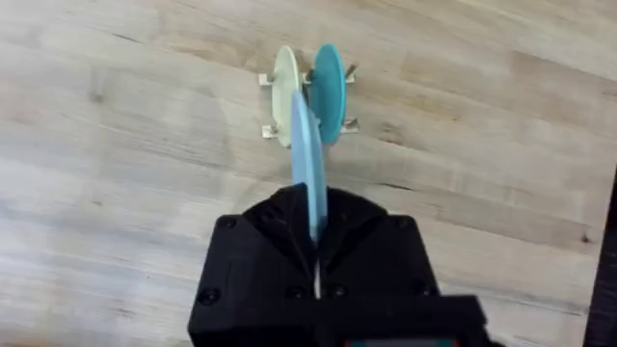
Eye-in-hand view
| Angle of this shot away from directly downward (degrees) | 7 |
